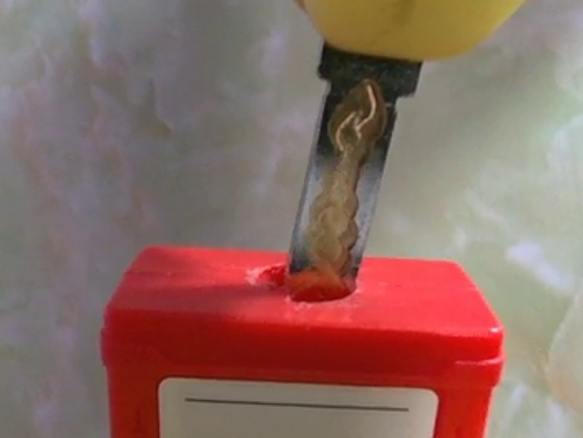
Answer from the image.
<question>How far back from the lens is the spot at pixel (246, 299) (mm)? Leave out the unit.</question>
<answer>63</answer>
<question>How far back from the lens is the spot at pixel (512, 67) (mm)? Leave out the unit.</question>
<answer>244</answer>
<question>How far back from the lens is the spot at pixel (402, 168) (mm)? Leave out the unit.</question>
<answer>241</answer>
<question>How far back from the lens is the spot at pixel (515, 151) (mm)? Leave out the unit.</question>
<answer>234</answer>
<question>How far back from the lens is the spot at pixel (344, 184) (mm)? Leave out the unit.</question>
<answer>64</answer>
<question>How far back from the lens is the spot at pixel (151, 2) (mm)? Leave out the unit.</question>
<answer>290</answer>
